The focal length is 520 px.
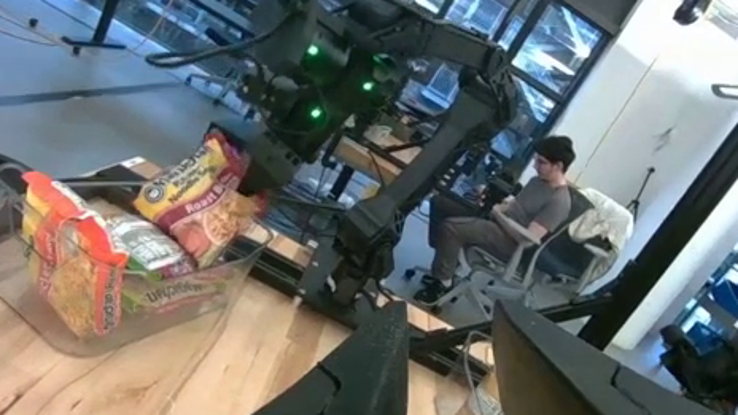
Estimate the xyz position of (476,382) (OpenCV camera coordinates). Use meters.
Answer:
(0.145, 0.236, 0.673)

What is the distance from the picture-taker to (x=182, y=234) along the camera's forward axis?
551mm

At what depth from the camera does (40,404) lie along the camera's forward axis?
16.27 inches

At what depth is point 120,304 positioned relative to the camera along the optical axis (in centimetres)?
48.1

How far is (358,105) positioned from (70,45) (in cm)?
406.6

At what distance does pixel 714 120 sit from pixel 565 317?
4323mm

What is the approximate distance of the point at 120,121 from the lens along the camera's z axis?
10.396ft

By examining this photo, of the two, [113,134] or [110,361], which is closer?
[110,361]

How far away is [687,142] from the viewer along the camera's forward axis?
4.167 metres

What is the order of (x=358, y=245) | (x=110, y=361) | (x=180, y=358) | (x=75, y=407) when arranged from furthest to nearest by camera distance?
(x=358, y=245), (x=180, y=358), (x=110, y=361), (x=75, y=407)

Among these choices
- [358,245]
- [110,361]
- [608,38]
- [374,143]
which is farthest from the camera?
[608,38]

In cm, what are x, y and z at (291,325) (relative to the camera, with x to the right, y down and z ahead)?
(-10.1, 15.7, 68.7)

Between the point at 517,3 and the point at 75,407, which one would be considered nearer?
the point at 75,407

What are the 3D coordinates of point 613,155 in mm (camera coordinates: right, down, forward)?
(2117, -456, 4321)

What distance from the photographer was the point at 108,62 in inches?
157.66

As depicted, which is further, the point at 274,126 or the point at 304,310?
the point at 304,310

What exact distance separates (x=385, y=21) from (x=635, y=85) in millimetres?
4335

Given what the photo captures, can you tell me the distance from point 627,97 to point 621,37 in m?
0.492

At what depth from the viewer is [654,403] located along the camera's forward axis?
0.059 metres

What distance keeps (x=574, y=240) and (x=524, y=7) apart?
1.778 m

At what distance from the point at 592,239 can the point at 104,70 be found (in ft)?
11.813

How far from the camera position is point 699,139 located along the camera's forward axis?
414.2 cm

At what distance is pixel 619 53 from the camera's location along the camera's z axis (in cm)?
416.3
